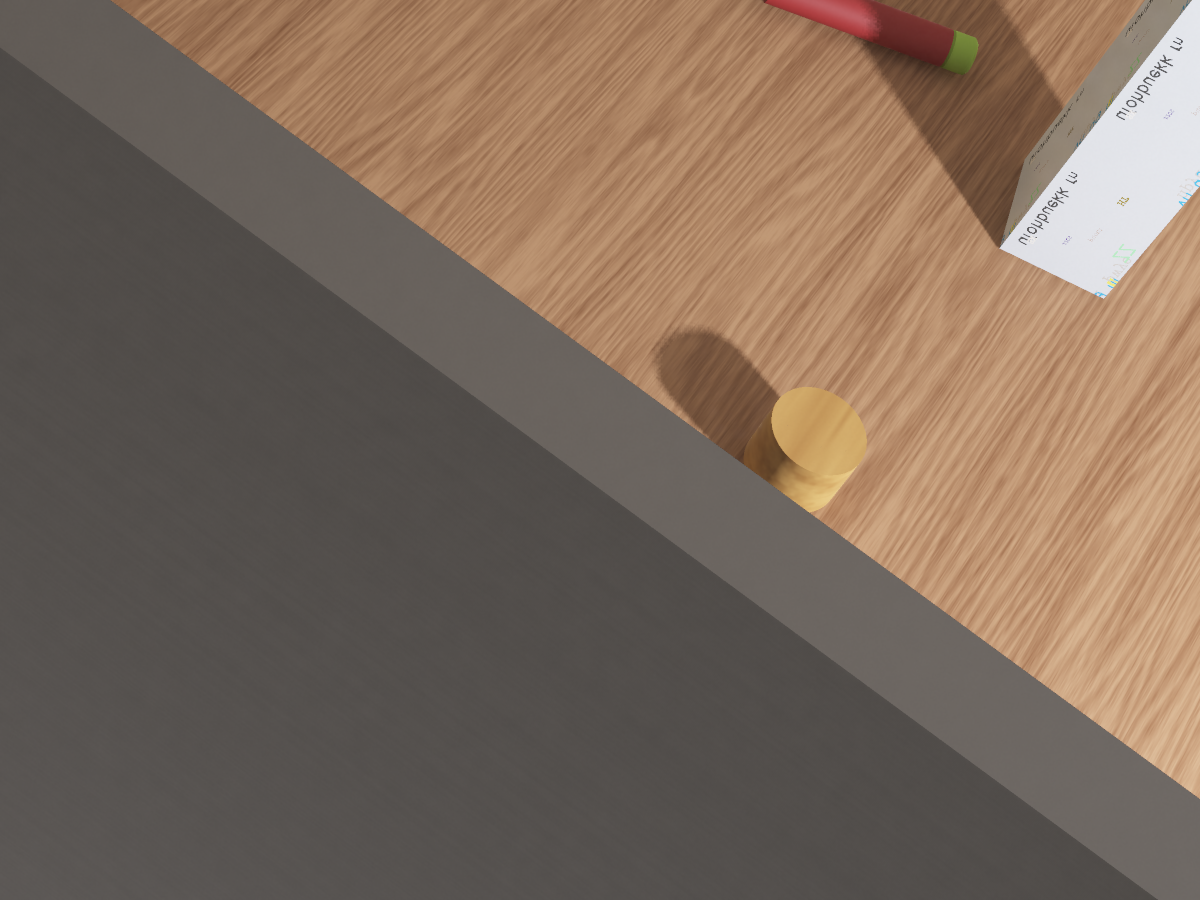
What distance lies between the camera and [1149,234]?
0.909m

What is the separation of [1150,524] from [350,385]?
51.9 centimetres

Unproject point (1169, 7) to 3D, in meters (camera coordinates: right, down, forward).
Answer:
(0.177, -0.138, 0.854)

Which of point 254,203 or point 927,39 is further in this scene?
point 927,39

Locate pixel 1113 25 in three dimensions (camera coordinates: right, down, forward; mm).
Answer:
(190, -157, 1014)

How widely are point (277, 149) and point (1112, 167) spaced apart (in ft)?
1.700

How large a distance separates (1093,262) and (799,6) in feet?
0.446

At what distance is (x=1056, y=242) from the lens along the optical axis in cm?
92.5

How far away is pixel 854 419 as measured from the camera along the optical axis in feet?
2.774

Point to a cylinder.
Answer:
(807, 446)

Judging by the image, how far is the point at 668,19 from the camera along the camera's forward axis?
94.1 cm

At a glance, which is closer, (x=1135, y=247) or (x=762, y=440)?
(x=762, y=440)

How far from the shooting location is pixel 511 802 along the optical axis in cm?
48.1

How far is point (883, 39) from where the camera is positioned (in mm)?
960

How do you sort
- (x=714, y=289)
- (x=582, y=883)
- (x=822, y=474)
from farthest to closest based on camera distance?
(x=714, y=289), (x=822, y=474), (x=582, y=883)

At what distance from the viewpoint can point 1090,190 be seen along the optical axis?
90.2 centimetres

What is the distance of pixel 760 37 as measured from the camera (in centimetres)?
95.1

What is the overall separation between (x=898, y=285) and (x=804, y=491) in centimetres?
10.6
